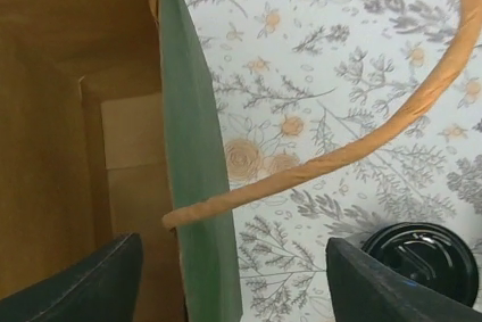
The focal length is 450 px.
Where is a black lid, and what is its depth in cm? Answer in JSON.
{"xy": [425, 252], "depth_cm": 35.0}
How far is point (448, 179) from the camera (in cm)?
39.3
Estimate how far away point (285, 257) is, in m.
0.40
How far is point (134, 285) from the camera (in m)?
0.14
